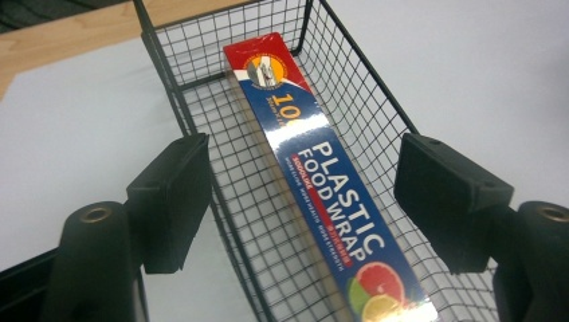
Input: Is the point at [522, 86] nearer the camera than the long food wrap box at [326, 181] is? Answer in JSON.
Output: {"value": false}
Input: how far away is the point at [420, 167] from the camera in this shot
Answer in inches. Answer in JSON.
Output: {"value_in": 3.5}
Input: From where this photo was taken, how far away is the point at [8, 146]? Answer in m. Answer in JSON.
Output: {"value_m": 0.251}
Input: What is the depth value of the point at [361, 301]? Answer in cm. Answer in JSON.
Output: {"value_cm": 18.1}
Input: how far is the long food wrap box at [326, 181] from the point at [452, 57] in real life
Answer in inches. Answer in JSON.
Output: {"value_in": 10.0}
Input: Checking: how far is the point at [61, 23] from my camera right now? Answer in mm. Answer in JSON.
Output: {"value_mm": 326}
